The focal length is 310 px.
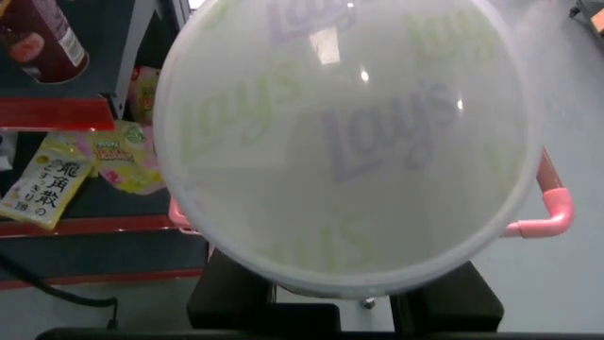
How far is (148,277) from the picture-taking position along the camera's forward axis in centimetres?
106.0

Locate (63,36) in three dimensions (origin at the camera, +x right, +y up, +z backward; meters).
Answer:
(-0.250, 0.141, -0.328)

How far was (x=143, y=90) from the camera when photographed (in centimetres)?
68.8

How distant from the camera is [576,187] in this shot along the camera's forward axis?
1.73 meters

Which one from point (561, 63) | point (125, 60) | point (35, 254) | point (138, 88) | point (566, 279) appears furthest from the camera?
point (561, 63)

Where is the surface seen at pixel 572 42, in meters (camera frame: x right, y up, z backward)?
(2.045, 0.971, -2.394)

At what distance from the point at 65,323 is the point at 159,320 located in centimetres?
29.5

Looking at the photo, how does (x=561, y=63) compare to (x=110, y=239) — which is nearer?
(x=110, y=239)

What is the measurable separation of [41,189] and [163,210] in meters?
0.26

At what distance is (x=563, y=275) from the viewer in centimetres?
137.8

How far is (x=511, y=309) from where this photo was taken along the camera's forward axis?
50.73 inches

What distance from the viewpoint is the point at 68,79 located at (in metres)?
0.36

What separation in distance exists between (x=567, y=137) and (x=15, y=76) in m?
2.50

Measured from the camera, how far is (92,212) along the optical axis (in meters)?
0.71

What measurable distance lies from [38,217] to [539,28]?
125.12 inches

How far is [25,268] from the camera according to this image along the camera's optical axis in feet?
3.28

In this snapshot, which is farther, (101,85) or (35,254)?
(35,254)

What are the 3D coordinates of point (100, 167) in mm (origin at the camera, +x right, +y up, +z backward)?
(-433, 7, -672)

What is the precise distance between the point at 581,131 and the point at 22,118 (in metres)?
2.62

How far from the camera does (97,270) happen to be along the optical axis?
1.02 m

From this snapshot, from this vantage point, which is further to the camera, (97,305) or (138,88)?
(97,305)

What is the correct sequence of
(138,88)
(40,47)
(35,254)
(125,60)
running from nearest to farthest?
(40,47) < (125,60) < (138,88) < (35,254)

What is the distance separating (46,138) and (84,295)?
624 millimetres
